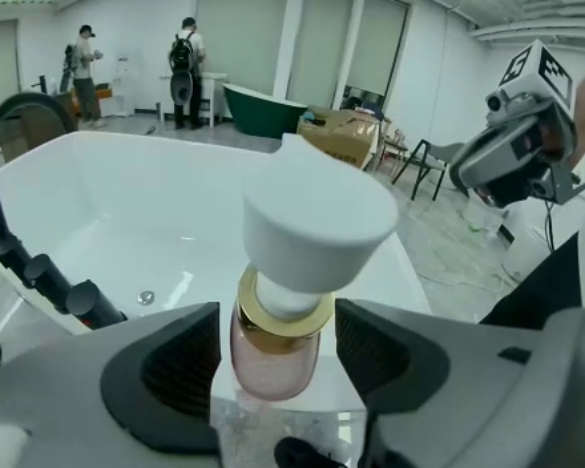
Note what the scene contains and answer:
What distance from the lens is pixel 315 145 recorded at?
6.224ft

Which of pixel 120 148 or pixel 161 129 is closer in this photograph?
pixel 120 148

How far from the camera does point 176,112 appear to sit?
2.264 metres

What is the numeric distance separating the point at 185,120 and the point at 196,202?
2602 millimetres

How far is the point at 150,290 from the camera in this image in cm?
68.3

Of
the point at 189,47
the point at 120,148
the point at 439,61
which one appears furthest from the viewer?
the point at 439,61

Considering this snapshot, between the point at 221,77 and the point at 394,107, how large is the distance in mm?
2734

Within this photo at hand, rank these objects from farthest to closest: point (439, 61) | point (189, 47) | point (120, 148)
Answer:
point (439, 61)
point (189, 47)
point (120, 148)

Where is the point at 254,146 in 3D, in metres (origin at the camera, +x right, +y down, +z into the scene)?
(-0.466, -1.086, 2.316)

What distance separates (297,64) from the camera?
99.19 inches

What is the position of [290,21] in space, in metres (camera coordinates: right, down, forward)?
(0.048, -3.130, 2.022)

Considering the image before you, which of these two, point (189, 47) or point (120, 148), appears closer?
point (120, 148)

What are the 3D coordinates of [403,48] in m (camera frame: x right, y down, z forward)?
(1.760, -2.687, 2.069)

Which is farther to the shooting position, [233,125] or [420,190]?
[233,125]

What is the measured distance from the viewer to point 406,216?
1.814 m

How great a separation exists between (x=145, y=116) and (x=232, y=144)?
2101mm

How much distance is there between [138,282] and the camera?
683mm

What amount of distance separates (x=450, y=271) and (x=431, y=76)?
303.7 centimetres

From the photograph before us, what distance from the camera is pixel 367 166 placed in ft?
7.007

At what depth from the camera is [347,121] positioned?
5.810 feet

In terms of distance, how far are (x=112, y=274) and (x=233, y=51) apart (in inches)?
137.42

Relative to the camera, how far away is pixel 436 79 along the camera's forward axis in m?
2.289

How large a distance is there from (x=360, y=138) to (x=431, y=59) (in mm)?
2331
